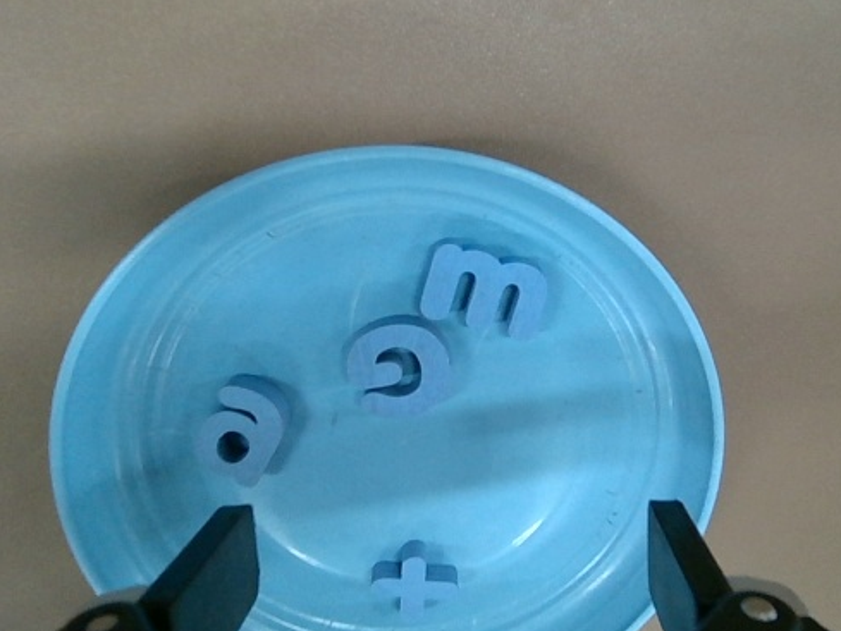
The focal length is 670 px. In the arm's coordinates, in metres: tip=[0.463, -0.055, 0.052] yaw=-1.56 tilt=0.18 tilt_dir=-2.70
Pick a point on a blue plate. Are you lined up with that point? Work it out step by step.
Blue plate: pixel (148, 324)
Going straight down, the gripper lands at: (447, 413)
Gap right in the image ≈ -0.084 m
Gap up in the image ≈ 0.038 m
Image right, in the arm's axes = (cos(yaw), sin(yaw)) = (cos(-1.56), sin(-1.56)) = (0.011, -1.000)
Image up, in the arm's axes = (-sin(yaw), cos(yaw)) = (1.000, 0.011)
Move = gap right × image right + gap up × image up = -0.084 × (0.011, -1.000) + 0.038 × (1.000, 0.011) = (0.037, 0.084) m
Goal = tip + move = (0.463, -0.055) + (0.037, 0.084) = (0.500, 0.029) m
Length of the move = √(0.037² + 0.084²) = 0.092 m
Lined up (within 0.02 m)? 0.092 ≥ 0.02, so no
